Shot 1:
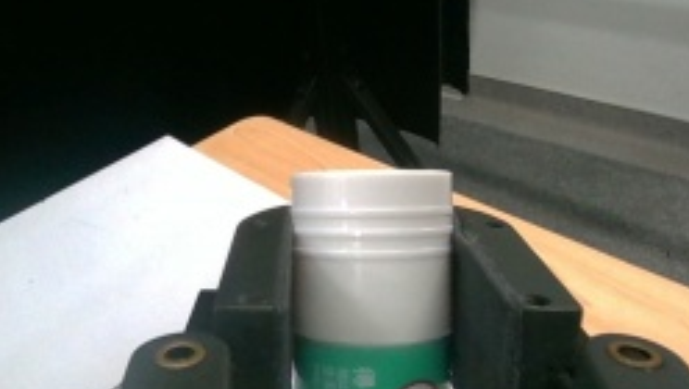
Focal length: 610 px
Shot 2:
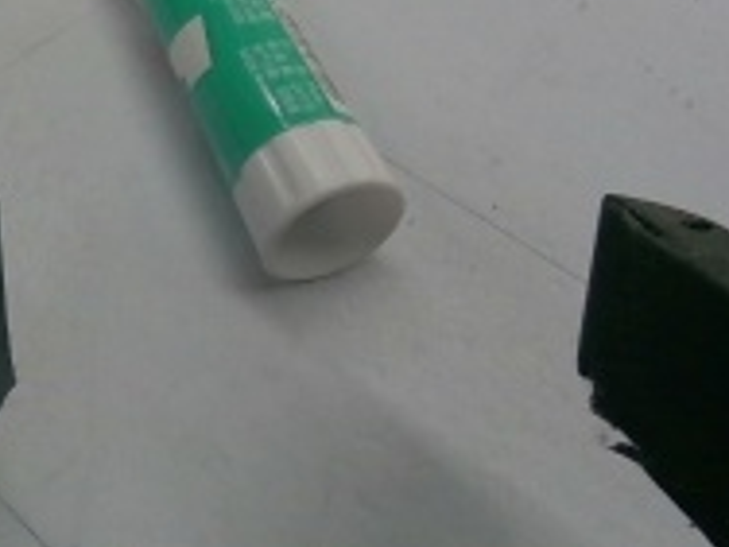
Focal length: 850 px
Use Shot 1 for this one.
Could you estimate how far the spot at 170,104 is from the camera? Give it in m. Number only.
1.052
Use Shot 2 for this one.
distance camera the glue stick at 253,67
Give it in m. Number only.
0.143
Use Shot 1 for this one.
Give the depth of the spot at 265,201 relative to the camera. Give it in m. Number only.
0.441
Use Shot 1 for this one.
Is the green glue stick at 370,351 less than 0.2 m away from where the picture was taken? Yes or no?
yes
